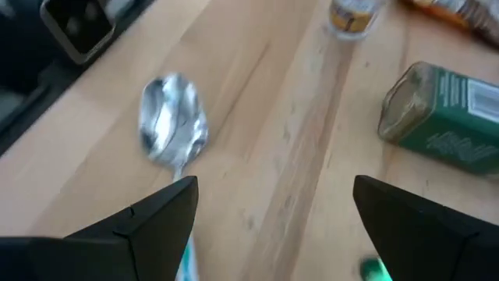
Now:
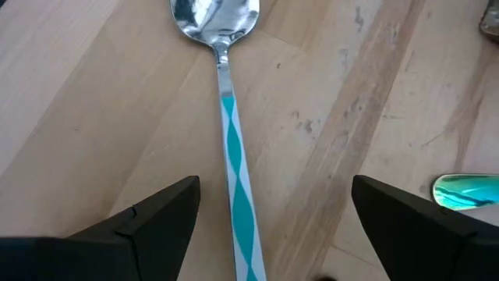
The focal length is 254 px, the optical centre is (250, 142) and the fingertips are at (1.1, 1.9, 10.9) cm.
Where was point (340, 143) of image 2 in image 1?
[278, 234]
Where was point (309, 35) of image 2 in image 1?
[249, 149]
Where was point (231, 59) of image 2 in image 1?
[186, 172]
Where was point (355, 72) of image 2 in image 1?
[285, 175]
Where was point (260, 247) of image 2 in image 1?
out of view
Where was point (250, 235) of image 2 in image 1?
out of view
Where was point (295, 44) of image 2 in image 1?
[238, 156]
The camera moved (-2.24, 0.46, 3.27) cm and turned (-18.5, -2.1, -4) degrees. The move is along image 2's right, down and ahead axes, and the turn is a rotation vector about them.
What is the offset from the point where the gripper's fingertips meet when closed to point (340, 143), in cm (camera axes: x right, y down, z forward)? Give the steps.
In image 1: (278, 234)
Lens distortion: small
Corrected for the turn = (278, 234) rotated by (18.5, 2.1, 4) degrees = (282, 150)
Disparity in x = 282 - 340 = -58 px
Pixels from centre = 282 - 250 = 32 px
Depth = (focal length × move right - pixels from centre × move ahead) / disparity = (254 × (-2.24) - 32 × 3.27) / (-58) = (-568.96 - 104.64) / (-58) = -673.6 / (-58) = 11.6 cm
Right of the camera = (x - centre x) × depth / focal length = (340 - 250) × 11.6 / 254 = 4.1 cm
Down from the camera = (y - centre y) × depth / focal length = (143 - 142) × 11.6 / 254 = 0.0 cm
Offset = (right, down, depth) - fingertips = (4.1, 0.0, 11.6) - (1.1, 1.9, 10.9) = (3.0, -1.9, 0.7) cm
Would the fingertips close on that exact spot? maybe
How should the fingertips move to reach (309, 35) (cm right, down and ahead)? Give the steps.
In image 1: (249, 149)
Lens distortion: small
Corrected for the turn = (249, 149) rotated by (18.5, 2.1, 4) degrees = (261, 65)
Disparity in x = 261 - 309 = -48 px
Pixels from centre = 261 - 250 = 11 px
Depth = (focal length × move right - pixels from centre × move ahead) / disparity = (254 × (-2.24) - 11 × 3.27) / (-48) = (-568.96 - 35.97) / (-48) = -604.93 / (-48) = 12.6 cm
Right of the camera = (x - centre x) × depth / focal length = (309 - 250) × 12.6 / 254 = 2.9 cm
Down from the camera = (y - centre y) × depth / focal length = (35 - 142) × 12.6 / 254 = -5.3 cm
Offset = (right, down, depth) - fingertips = (2.9, -5.3, 12.6) - (1.1, 1.9, 10.9) = (1.8, -7.2, 1.7) cm
Would the fingertips close on that exact spot? no
